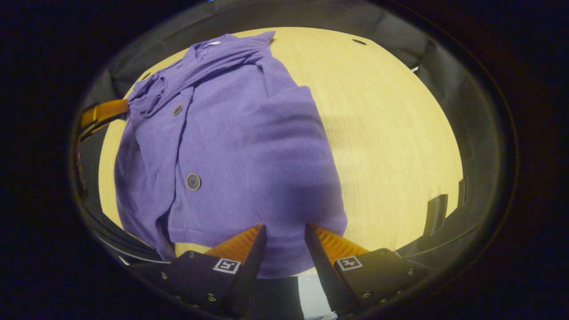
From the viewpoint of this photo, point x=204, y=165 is 15 centimeters away.
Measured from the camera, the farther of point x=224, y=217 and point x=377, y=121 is point x=377, y=121.
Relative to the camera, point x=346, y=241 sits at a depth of 9 centimeters.
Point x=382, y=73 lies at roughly 19 centimeters from the camera.
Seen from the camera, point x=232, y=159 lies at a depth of 15 centimeters.
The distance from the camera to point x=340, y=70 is 19 centimeters.
